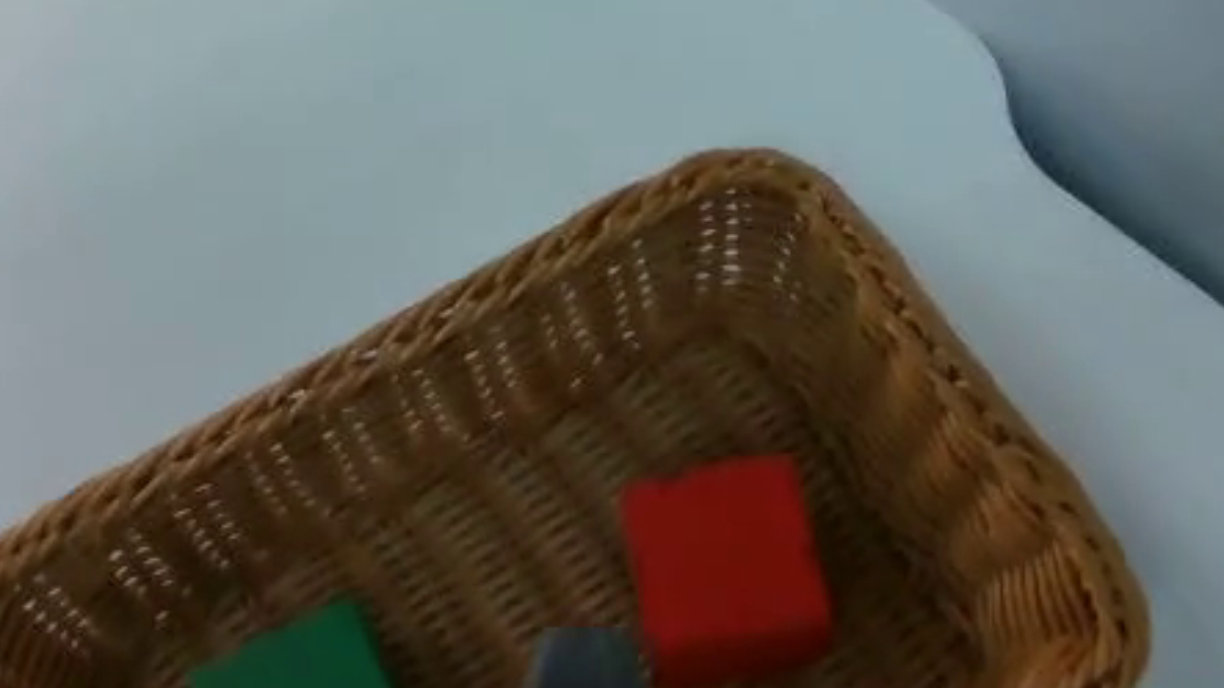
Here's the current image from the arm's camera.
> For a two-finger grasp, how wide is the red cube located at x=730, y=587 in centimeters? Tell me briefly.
Roughly 4.8 centimeters.
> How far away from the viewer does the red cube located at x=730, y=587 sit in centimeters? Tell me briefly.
45.0 centimeters, roughly.
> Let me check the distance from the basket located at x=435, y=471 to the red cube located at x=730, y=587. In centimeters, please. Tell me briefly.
Just about 11.3 centimeters.
